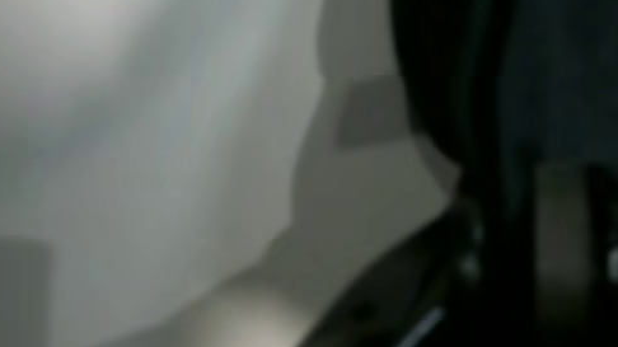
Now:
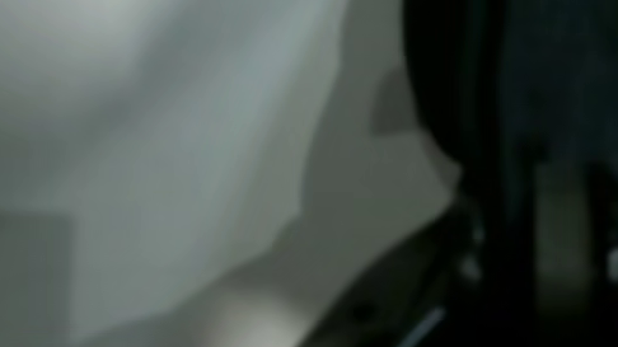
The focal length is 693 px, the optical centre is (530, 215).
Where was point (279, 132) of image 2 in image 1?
[123, 270]
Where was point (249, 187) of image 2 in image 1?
[97, 326]
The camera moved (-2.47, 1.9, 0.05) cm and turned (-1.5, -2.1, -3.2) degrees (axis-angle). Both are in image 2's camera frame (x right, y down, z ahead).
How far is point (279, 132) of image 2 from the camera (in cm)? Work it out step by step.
Same point in image 1: (123, 270)
Lens distortion: small
Without the rotation = (123, 270) rotated by (1.5, 2.1, 3.2) degrees = (155, 229)
Disparity in x = 155 - 279 = -124 px
Pixels from centre = 155 - 530 = -375 px
Depth = (focal length · move right - pixels from centre · move ahead) / disparity = (693 · (-2.47) - (-375) · 0.05) / (-124) = (-1711.71 - (-18.75)) / (-124) = -1692.96 / (-124) = 13.7 cm
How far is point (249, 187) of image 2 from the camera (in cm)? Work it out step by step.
Same point in image 1: (97, 326)
Lens distortion: small
Without the rotation = (97, 326) rotated by (1.5, 2.1, 3.2) degrees = (128, 282)
Disparity in x = 128 - 249 = -121 px
Pixels from centre = 128 - 530 = -402 px
Depth = (focal length · move right - pixels from centre · move ahead) / disparity = (693 · (-2.47) - (-402) · 0.05) / (-121) = (-1711.71 - (-20.1)) / (-121) = -1691.61 / (-121) = 14.0 cm
